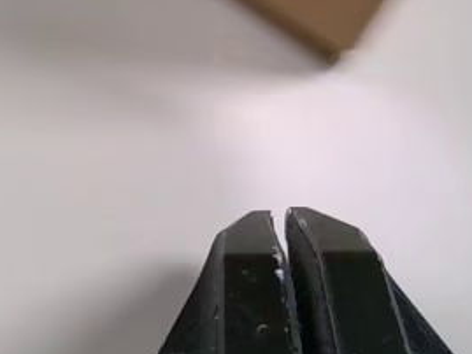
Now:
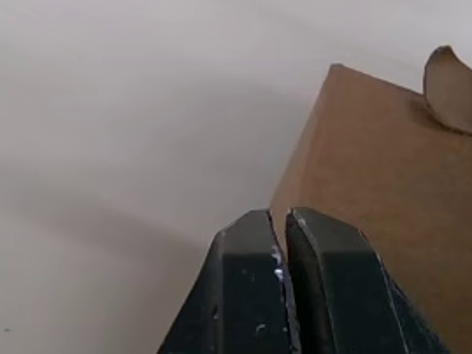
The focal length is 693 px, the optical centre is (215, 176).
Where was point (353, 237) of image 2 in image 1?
on the gripper
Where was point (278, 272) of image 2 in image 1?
on the gripper
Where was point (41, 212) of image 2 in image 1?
out of view
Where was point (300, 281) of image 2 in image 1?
on the gripper
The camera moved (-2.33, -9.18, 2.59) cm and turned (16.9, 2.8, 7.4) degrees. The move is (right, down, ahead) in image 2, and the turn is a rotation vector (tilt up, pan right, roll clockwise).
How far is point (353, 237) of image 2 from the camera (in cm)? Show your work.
Same point in image 1: it moves with the camera, so can't triangulate
Depth by eye ≈ 8.2 cm
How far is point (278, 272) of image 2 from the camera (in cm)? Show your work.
Same point in image 1: it moves with the camera, so can't triangulate
Depth by eye ≈ 7.5 cm
